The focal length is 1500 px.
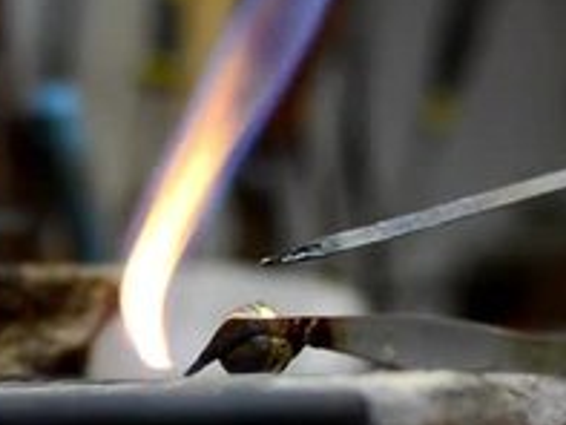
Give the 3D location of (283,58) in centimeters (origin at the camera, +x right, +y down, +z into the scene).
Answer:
(0, -15, 152)

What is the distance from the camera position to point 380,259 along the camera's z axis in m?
4.49

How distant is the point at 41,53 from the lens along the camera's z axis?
12.6 ft

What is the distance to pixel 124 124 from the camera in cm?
386

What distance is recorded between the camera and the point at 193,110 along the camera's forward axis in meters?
1.48

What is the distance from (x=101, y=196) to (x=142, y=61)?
38 centimetres

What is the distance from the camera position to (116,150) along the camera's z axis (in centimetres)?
387

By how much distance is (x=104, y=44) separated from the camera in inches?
153

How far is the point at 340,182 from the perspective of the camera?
173 inches

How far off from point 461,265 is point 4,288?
137 inches

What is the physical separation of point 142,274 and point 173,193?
14 centimetres

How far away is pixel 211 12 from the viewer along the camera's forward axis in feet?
11.8

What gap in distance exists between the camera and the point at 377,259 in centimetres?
447

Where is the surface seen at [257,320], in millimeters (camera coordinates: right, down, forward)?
(-18, 75, 1051)

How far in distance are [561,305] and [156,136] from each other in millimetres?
1328

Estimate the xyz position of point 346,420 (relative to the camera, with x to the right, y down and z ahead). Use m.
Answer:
(0.03, 0.11, 0.81)
